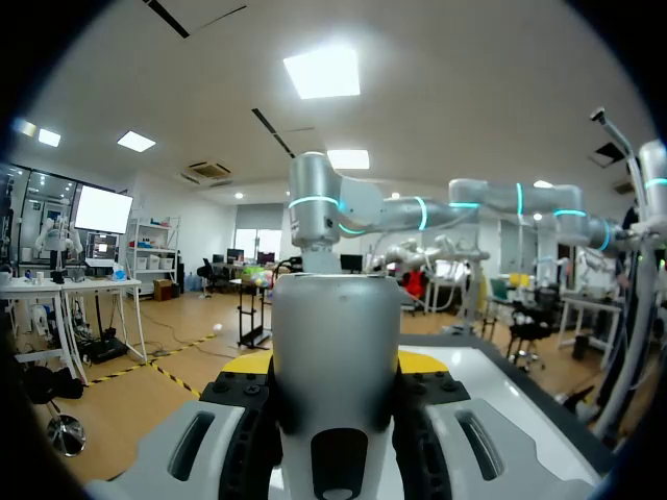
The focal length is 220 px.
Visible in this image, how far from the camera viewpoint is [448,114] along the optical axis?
5.829 feet

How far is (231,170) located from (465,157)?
13.074ft

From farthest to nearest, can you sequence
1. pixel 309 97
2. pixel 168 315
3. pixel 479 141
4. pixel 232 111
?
pixel 168 315 > pixel 479 141 > pixel 232 111 > pixel 309 97

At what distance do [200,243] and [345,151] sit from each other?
13.790 feet

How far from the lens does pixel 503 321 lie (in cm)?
283.2

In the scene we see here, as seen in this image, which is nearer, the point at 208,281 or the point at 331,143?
the point at 331,143

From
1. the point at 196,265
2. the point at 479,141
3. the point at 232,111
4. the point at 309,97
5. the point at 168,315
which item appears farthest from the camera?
the point at 196,265

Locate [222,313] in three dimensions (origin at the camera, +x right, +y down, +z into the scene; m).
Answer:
(-1.973, 0.941, 3.300)

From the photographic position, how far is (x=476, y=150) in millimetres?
2329

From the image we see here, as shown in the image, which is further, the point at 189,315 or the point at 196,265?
the point at 196,265

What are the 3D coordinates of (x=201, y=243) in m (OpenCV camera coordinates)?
(-3.474, -0.366, 4.824)

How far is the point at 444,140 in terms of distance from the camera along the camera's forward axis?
2.31 m

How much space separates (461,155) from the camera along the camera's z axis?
101.99 inches

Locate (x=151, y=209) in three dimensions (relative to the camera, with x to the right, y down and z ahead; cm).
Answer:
(-389.1, -99.5, 328.4)

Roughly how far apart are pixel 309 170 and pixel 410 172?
3581mm

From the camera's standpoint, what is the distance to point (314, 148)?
2939 millimetres

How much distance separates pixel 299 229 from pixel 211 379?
1734 mm

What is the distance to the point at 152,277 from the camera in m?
3.31

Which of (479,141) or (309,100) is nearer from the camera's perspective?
(309,100)

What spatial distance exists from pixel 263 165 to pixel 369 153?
1846 mm

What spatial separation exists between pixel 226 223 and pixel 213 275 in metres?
1.84

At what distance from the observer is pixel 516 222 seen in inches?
146.73

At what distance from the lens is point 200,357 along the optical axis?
1677mm
